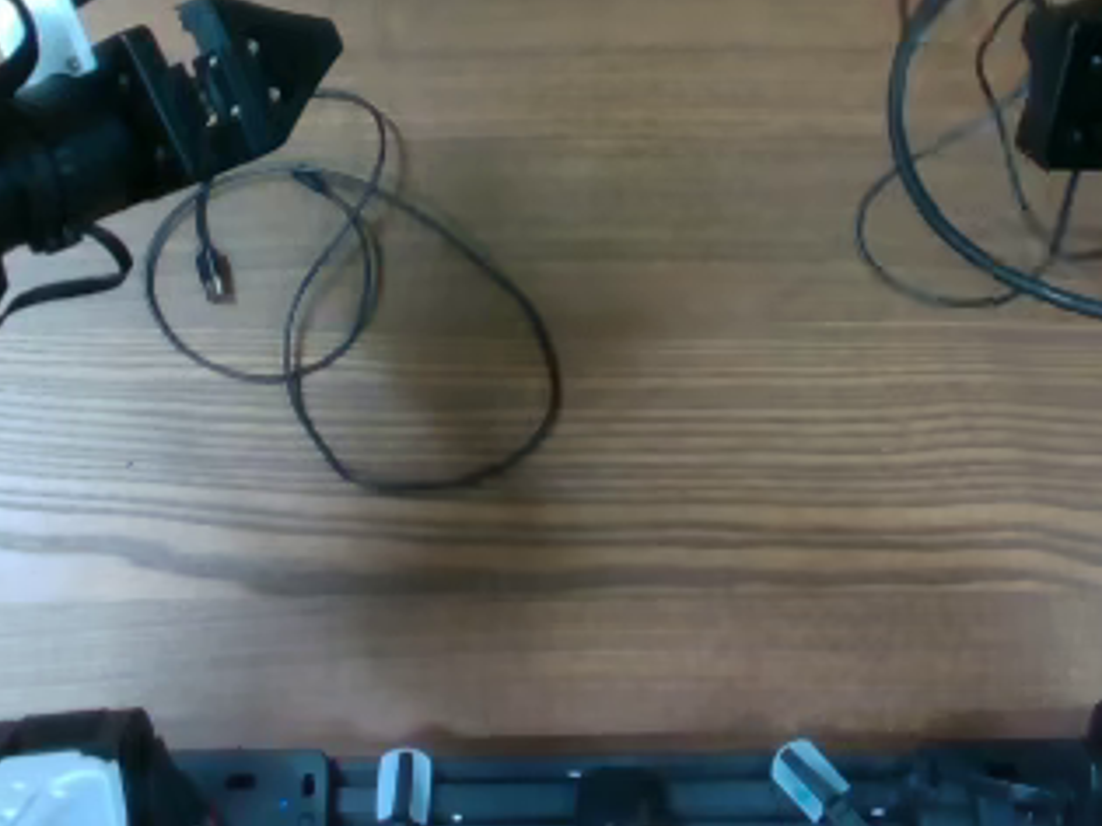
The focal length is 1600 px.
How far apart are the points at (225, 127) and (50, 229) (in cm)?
7.8
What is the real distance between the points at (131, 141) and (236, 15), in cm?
6.6
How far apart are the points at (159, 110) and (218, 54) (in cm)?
3.2
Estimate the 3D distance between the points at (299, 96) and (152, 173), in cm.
6.7
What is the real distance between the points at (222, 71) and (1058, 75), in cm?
33.1
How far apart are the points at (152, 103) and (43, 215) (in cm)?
6.0
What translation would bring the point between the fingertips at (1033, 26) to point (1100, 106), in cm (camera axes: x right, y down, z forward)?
-0.1, 4.4, -9.2
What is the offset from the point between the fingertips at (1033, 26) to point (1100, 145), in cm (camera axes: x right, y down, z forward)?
0.2, 5.9, -8.4
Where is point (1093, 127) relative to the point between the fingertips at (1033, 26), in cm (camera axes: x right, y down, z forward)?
-0.3, 5.2, -8.9
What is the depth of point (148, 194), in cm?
65.0
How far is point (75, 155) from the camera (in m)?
0.62
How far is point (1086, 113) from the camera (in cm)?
64.8
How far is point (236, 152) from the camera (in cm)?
63.7
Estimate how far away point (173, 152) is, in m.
0.63
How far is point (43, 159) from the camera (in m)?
0.61
